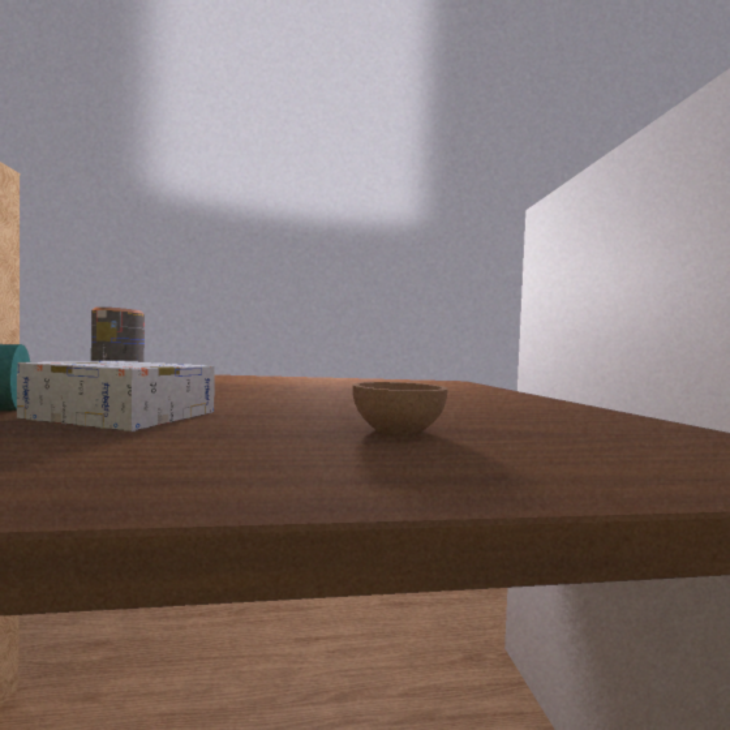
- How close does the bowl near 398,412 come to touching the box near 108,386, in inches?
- 6 inches
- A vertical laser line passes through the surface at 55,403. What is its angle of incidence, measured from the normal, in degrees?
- 90°
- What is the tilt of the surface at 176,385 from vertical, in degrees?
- 0°
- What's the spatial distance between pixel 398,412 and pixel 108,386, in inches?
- 9 inches
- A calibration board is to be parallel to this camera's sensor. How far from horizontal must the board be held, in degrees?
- 88°
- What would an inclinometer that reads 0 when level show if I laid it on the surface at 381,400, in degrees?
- 81°
